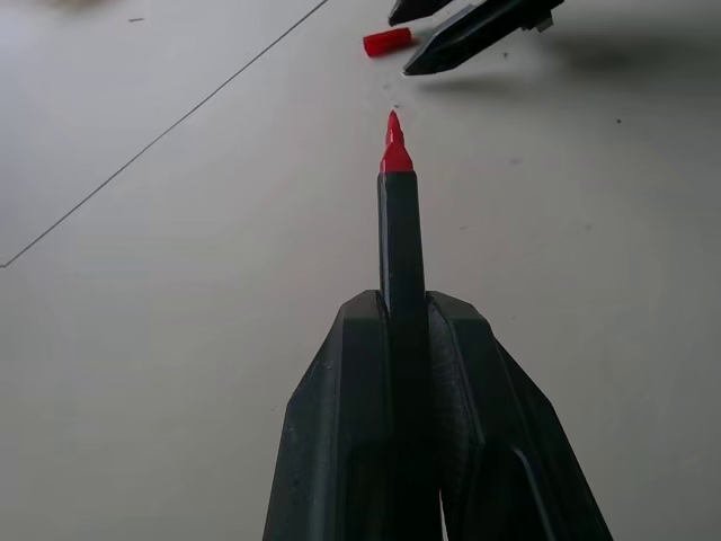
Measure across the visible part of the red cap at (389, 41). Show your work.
Actual size: about 3.1 cm
Opposite edges: (364, 48), (411, 36)
Size in the image = sqrt((411 - 364)^2 + (48 - 36)^2) = 49 px
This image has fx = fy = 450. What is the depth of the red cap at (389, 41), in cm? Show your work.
Distance = focal length * actual size / size in the image = 450 * 3.1 / 49 = 28.5 cm
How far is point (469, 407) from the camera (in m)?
0.06
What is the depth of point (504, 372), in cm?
6.6
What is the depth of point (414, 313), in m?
0.09
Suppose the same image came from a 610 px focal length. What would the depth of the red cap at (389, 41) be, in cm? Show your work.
Distance = focal length * actual size / size in the image = 610 * 3.1 / 49 = 38.6 cm
